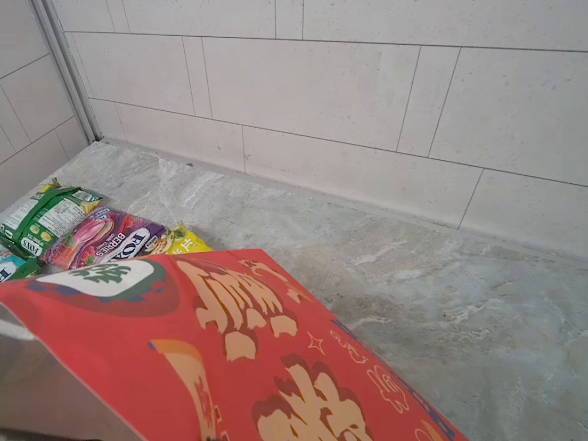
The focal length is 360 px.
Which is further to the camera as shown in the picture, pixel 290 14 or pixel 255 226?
pixel 255 226

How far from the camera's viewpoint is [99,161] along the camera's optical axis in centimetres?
68.7

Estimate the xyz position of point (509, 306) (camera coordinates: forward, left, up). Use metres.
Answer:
(0.455, -0.224, -0.091)

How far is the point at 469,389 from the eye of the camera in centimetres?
38.3

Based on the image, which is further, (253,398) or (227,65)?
(227,65)

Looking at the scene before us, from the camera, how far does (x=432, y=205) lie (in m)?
0.568

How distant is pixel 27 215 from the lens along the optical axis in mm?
510

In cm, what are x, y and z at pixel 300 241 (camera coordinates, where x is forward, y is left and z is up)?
(52.2, -0.2, -3.1)

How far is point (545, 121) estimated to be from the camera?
1.519ft

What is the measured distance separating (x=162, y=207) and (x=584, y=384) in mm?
541

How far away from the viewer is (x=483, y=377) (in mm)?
392

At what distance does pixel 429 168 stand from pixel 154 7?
1.521 ft

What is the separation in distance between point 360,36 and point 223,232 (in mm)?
289

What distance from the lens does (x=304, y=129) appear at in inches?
22.80

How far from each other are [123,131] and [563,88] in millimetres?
712

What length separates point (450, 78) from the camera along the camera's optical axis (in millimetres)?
470

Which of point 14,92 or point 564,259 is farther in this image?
point 14,92

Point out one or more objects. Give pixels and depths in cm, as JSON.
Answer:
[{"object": "paper bag", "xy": [262, 357], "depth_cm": 15.8}]
